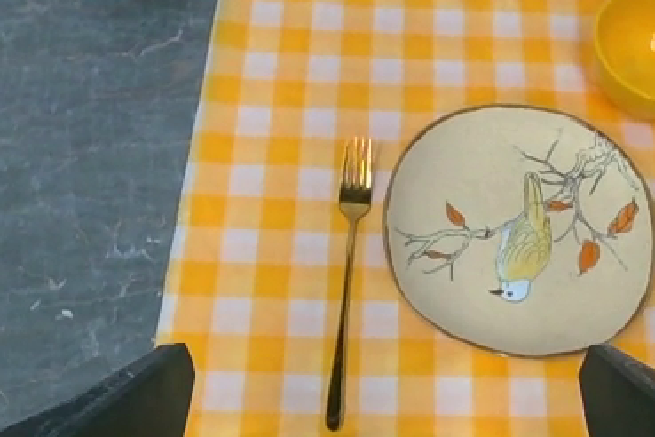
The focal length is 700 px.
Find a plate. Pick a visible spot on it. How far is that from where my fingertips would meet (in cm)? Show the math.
Where the fingertips would meet: pixel (385, 356), depth ≈ 14.9 cm
Plate: pixel (519, 226), depth ≈ 50.6 cm
Forward = object depth - fingertip depth = 50.6 - 14.9 = 35.7 cm
Right of the fingertips ≈ 9.3 cm
Down from the fingertips ≈ -4.4 cm
Total distance = sqrt(forward^2 + right^2 + down^2) = sqrt(35.7^2 + 9.3^2 + (-4.4)^2) = 37.2 cm
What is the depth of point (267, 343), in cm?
47.0
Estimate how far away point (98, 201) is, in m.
0.508
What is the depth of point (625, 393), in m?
0.121
